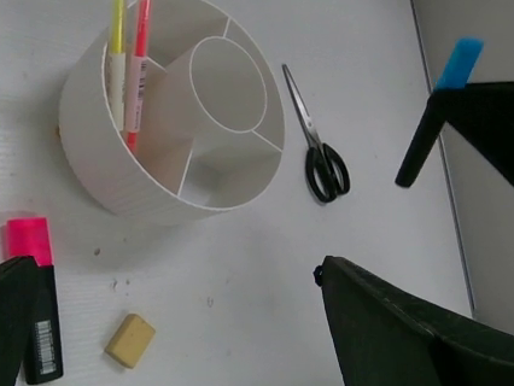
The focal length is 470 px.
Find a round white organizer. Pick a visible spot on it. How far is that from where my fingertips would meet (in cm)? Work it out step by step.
Where the fingertips would meet: at (179, 265), depth ≈ 14.9 cm
Round white organizer: at (211, 138), depth ≈ 28.7 cm
Forward = object depth − fingertip depth = 28.7 − 14.9 = 13.8 cm
Right of the fingertips ≈ 1.4 cm
Down from the fingertips ≈ -6.2 cm
Straight-line distance = √(forward² + right² + down²) = √(13.8² + 1.4² + (-6.2)²) = 15.2 cm
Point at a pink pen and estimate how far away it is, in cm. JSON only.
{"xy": [136, 65], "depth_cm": 27.4}
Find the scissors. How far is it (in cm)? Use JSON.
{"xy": [327, 171], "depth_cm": 50.9}
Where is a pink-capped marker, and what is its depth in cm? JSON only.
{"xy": [27, 234], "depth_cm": 29.8}
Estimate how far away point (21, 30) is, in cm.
33.7
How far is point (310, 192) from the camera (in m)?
0.500
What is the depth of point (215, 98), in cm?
32.1
